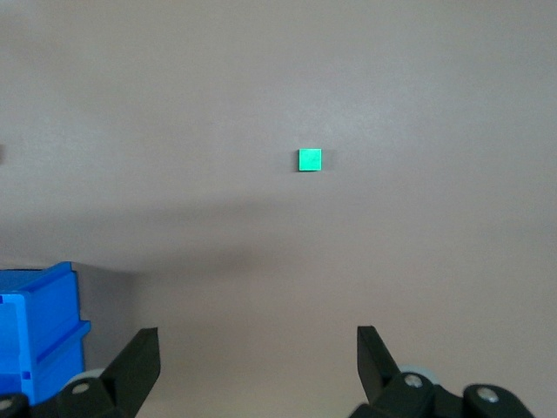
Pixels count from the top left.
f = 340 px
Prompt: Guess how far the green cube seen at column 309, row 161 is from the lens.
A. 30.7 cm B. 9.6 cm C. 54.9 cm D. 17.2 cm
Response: C.

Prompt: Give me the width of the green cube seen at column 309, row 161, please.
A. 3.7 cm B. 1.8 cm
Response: A.

